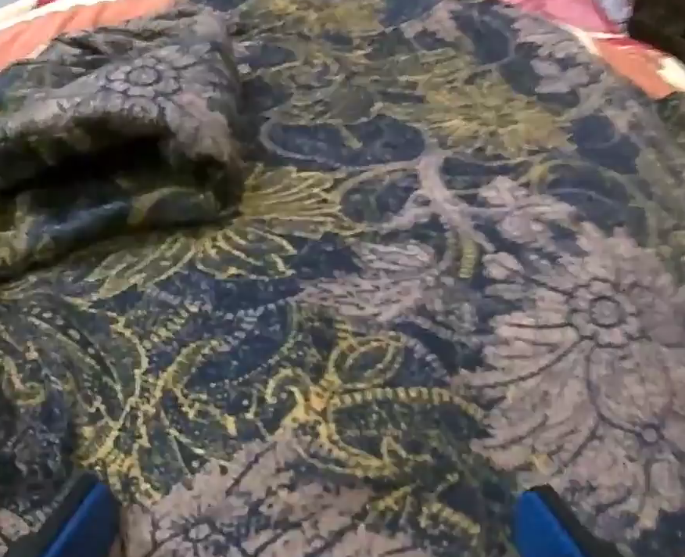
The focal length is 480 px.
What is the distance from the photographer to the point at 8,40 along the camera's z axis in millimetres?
322

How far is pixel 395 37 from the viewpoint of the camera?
345mm

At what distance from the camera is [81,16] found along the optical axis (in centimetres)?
34.6

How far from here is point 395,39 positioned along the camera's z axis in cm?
34.2

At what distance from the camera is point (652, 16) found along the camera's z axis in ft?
3.497

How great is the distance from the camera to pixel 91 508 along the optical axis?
0.087 metres

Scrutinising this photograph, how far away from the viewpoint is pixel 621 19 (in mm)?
937
